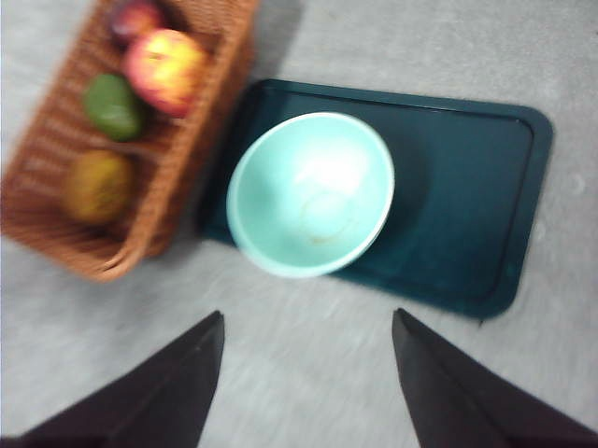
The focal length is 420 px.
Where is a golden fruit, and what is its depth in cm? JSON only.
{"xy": [98, 187], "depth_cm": 36.7}
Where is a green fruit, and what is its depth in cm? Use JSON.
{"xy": [114, 106], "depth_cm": 38.0}
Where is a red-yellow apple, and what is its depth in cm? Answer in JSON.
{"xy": [163, 68], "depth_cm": 35.4}
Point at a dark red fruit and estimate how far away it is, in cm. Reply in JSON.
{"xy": [135, 18], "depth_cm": 40.0}
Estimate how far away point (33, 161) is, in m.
0.414
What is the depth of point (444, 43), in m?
0.360
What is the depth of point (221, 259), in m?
0.368
